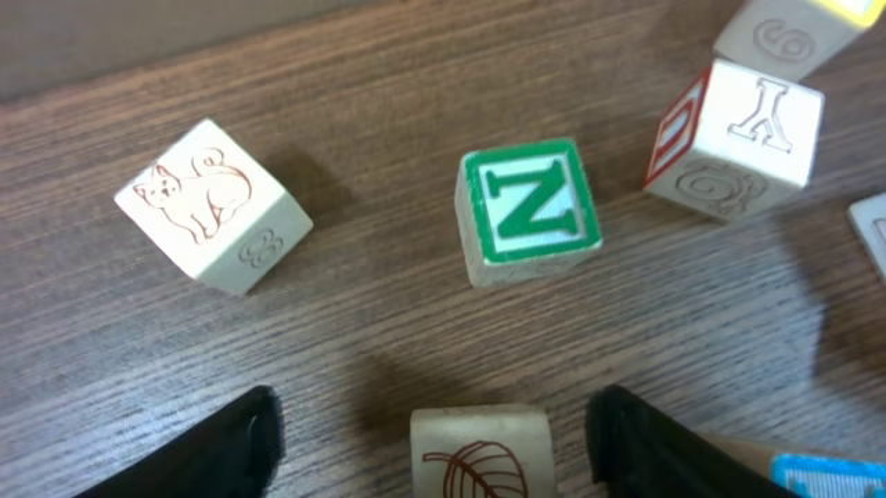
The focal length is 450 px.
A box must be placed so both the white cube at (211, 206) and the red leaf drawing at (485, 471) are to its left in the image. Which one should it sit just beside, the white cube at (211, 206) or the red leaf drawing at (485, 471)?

The red leaf drawing

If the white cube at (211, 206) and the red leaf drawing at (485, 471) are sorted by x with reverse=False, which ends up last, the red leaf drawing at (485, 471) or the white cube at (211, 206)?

The red leaf drawing

